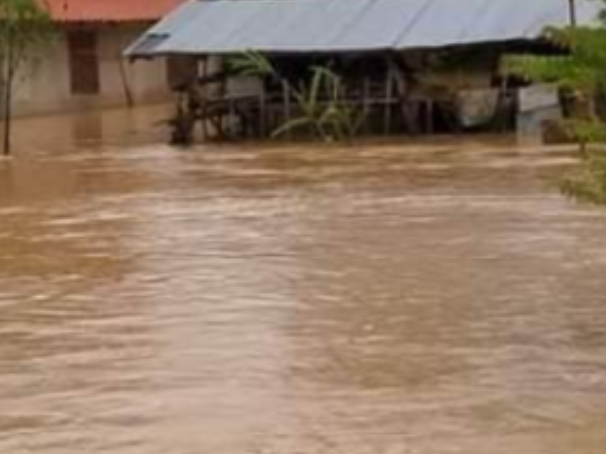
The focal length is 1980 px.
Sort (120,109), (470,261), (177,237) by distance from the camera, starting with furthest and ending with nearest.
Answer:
1. (120,109)
2. (177,237)
3. (470,261)

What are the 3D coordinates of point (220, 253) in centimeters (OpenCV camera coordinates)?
(-50, 16, 1188)

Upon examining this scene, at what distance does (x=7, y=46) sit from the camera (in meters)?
21.5

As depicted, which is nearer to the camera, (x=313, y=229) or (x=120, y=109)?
(x=313, y=229)

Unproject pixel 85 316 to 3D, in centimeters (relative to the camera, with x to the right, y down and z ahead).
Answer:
(-106, 43, 961)

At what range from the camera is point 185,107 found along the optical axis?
2303cm

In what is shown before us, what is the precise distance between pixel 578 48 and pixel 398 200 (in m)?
6.61

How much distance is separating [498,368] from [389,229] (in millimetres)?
4994

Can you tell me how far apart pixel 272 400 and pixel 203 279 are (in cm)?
347

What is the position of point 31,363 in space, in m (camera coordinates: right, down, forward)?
(-1.14, 0.58, 8.32)

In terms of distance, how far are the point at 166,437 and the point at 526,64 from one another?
7.43ft

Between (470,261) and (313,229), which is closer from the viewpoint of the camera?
(470,261)

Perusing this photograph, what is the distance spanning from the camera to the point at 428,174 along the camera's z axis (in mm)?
16799

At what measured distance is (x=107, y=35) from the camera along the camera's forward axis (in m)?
33.4

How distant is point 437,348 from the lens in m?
8.27

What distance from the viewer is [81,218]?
14.4m

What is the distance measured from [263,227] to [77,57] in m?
20.2

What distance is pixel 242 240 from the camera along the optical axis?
12.5 meters

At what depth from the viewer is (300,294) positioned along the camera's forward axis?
10000 millimetres

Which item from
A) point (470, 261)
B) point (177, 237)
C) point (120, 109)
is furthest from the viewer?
point (120, 109)

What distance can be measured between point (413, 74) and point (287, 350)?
14.6m

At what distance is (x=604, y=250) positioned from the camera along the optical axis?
1100 centimetres
